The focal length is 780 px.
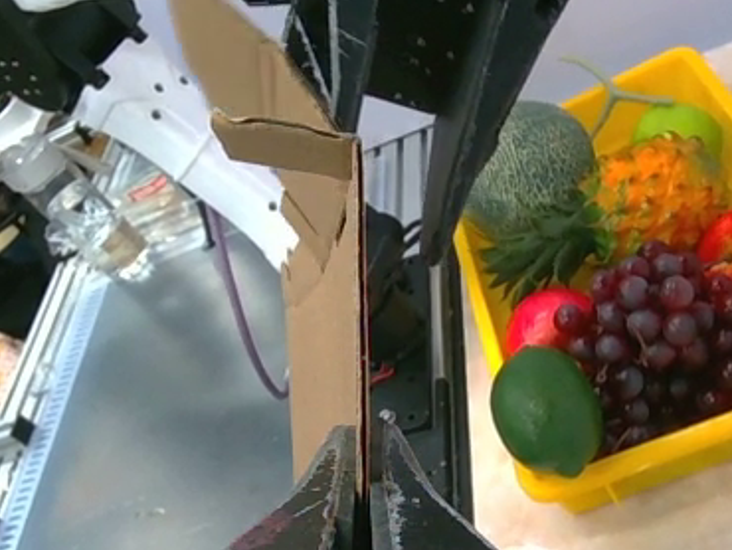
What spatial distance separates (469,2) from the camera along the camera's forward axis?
0.839ft

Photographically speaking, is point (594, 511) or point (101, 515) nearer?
point (594, 511)

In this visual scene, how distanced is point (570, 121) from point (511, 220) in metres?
0.095

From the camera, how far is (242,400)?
748 mm

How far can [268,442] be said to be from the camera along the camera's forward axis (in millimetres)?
695

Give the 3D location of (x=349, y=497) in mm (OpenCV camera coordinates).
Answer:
(-2, 31, 105)

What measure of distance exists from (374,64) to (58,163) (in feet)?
2.373

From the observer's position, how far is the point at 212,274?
36.24 inches

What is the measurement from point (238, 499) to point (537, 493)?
0.979ft

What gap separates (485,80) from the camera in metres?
0.229

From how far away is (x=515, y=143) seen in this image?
61.7 cm

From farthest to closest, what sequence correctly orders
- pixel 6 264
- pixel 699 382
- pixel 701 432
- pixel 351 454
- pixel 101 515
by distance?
pixel 6 264, pixel 101 515, pixel 699 382, pixel 701 432, pixel 351 454

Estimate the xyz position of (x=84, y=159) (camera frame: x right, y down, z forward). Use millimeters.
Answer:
(-333, -136, 936)

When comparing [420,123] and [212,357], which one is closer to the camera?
[212,357]

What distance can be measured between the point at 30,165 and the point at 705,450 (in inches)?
29.91

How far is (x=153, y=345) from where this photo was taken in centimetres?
88.3

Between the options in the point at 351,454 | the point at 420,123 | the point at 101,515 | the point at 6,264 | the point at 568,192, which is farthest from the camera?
the point at 6,264

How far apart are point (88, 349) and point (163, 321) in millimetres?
116

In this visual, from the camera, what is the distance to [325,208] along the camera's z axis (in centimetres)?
20.5

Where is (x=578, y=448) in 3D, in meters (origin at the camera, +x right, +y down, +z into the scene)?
(0.124, 0.101, 0.441)

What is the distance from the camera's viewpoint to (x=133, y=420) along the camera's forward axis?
2.658 feet

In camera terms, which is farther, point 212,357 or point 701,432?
point 212,357

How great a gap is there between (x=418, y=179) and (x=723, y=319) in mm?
437
